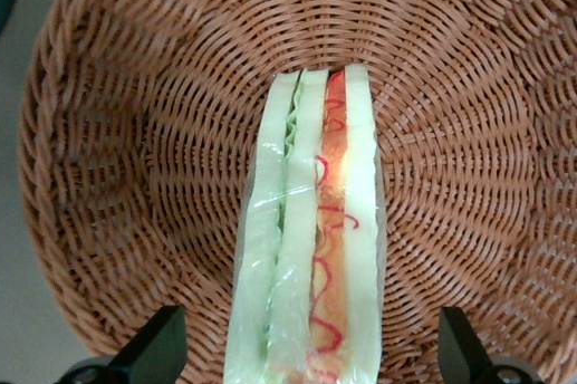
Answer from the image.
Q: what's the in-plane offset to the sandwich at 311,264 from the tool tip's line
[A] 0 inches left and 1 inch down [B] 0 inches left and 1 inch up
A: B
